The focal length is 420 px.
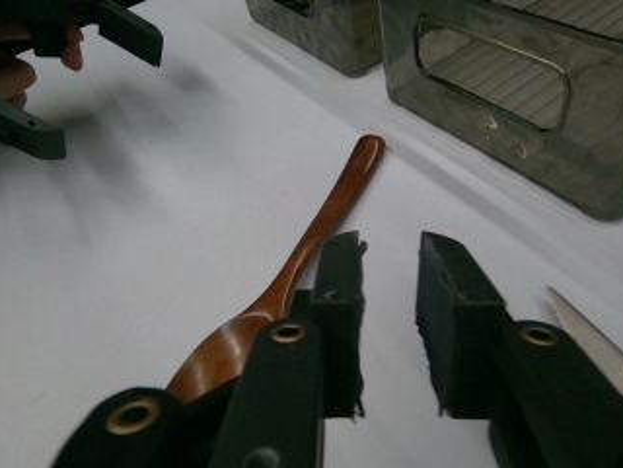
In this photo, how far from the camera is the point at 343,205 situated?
0.208m

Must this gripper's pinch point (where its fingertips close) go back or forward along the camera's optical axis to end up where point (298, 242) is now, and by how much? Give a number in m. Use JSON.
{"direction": "forward", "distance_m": 0.085}

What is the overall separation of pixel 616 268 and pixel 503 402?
13.0 cm

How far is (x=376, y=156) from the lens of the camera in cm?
22.5

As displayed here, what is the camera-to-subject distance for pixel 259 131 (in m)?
0.272

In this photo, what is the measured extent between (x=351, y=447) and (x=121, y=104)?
0.983 ft

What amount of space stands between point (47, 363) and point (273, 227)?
11.9 centimetres

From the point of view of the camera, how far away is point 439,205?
20.0 cm

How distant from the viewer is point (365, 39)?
0.266 metres

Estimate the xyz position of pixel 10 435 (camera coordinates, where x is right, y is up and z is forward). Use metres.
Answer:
(-0.122, -0.082, 0.183)

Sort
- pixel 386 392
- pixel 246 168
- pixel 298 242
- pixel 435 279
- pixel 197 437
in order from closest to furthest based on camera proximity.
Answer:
pixel 197 437
pixel 435 279
pixel 386 392
pixel 298 242
pixel 246 168

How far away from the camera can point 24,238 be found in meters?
0.261

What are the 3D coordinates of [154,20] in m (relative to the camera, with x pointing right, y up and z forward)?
(-0.151, 0.207, 0.422)

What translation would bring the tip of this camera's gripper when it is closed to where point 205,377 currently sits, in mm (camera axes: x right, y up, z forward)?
(-57, -47, 50)

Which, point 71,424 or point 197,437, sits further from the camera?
point 71,424

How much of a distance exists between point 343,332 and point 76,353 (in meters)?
0.172

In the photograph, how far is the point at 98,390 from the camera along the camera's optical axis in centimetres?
18.5

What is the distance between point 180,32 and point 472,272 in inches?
15.47

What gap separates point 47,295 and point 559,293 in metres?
0.242

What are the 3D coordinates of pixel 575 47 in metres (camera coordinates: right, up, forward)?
(0.092, 0.065, 0.139)

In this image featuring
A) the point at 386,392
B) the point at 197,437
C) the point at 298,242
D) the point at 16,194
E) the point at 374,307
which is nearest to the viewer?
the point at 197,437

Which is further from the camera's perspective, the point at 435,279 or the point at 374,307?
the point at 374,307

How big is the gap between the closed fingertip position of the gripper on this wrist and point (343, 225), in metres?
0.098

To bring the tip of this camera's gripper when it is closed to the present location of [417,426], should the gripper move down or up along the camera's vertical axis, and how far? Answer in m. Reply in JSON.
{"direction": "down", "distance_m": 0.060}

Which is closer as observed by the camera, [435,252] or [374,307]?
[435,252]

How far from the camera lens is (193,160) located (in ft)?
0.886

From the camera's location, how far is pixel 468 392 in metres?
0.076
